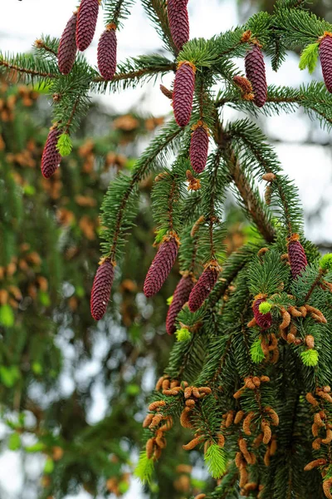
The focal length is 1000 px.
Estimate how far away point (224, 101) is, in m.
0.956
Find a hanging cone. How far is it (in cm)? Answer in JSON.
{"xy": [183, 92], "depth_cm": 80.8}
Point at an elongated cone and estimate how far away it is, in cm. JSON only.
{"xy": [68, 46], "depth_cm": 86.2}
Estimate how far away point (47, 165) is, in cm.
90.0
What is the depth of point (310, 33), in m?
0.871
